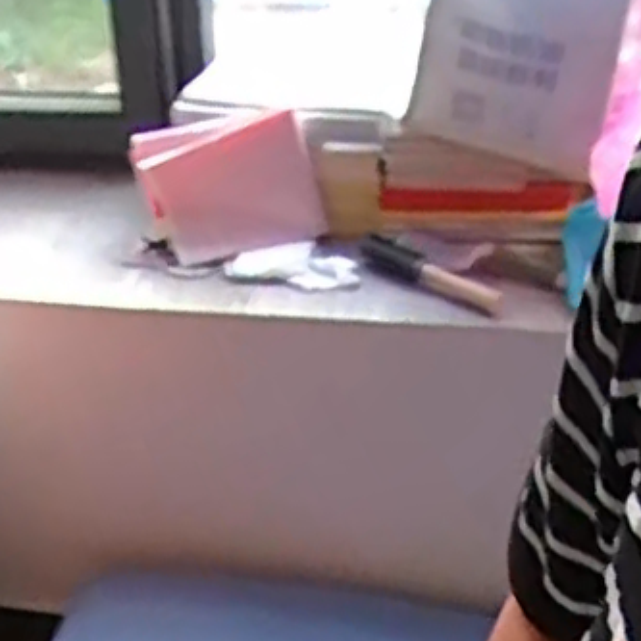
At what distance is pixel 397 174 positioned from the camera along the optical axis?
1.628 metres

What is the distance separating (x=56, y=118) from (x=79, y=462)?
0.742m

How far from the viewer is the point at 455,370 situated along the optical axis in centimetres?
182.2

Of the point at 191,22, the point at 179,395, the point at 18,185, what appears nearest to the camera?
the point at 179,395

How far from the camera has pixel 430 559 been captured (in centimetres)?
182.4

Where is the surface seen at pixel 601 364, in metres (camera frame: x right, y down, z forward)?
(0.080, 0.012, 0.324)

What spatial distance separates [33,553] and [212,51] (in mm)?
961

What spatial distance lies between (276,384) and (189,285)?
23.0 centimetres

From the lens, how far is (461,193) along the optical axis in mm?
1632

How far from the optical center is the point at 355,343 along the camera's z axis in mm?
1754

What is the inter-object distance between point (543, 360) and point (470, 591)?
0.392 metres

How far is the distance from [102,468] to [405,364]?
50.9 cm

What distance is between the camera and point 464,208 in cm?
162.6

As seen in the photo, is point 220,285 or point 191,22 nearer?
point 220,285

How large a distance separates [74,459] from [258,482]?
0.307 m

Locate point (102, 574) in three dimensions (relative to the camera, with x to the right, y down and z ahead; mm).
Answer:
(-327, 381, 1668)

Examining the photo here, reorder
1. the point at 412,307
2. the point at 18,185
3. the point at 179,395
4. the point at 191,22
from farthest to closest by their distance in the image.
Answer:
1. the point at 191,22
2. the point at 18,185
3. the point at 179,395
4. the point at 412,307

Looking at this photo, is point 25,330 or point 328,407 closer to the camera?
point 25,330

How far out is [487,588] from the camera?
6.018 feet

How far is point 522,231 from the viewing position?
1.583m

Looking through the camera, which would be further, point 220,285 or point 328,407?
point 328,407

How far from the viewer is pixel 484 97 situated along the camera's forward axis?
1512mm

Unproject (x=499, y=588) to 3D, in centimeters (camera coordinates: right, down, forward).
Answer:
(29.0, 43.5, 185.1)
